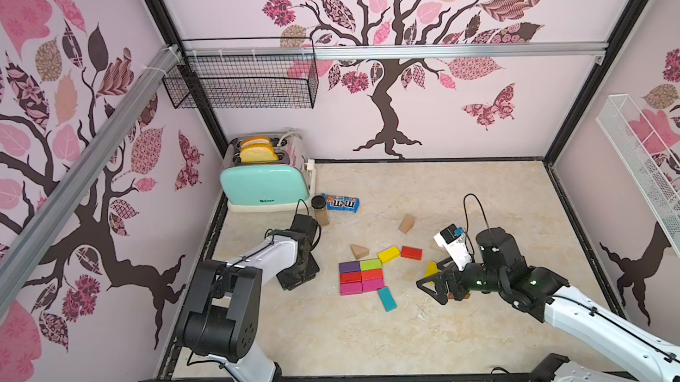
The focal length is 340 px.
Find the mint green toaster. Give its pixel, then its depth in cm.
(264, 170), 97.0 cm
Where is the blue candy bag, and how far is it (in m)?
(336, 202), 1.100 m
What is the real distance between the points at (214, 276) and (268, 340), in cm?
43.3
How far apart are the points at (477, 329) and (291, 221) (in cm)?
62.6
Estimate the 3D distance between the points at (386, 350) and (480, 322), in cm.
25.5
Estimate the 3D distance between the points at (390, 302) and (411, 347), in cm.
12.3
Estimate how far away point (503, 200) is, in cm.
112.4
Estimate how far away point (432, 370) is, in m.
0.794
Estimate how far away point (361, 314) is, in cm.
88.1
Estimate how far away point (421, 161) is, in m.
1.256
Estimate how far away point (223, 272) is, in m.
0.514
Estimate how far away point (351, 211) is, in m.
1.085
